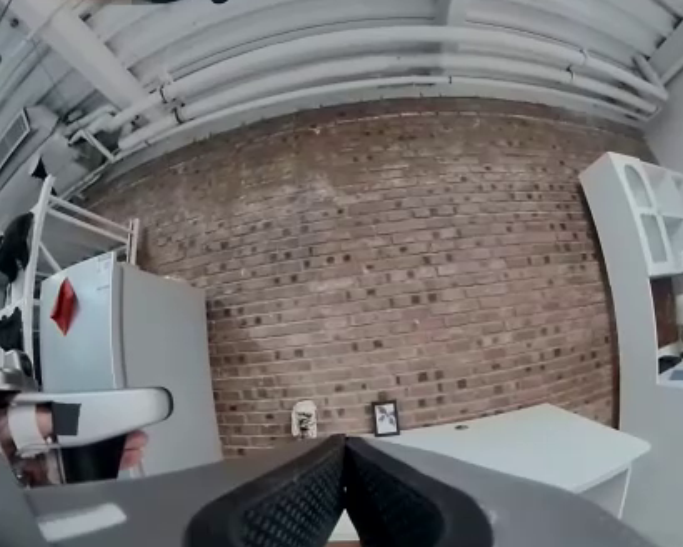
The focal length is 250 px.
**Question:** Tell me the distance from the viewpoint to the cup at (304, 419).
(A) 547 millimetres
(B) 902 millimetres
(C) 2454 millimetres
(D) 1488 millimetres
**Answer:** (B) 902 millimetres

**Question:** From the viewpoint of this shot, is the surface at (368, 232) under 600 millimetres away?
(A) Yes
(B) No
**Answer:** (B) No

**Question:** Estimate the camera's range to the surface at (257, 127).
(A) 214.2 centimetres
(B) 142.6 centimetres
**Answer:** (B) 142.6 centimetres

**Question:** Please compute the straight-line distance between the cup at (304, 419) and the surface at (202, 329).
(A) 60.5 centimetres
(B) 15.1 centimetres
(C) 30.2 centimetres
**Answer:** (A) 60.5 centimetres

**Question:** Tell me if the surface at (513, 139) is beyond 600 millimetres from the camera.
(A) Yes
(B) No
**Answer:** (A) Yes

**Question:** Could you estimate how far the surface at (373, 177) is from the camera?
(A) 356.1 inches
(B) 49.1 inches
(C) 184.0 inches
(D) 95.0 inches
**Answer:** (B) 49.1 inches

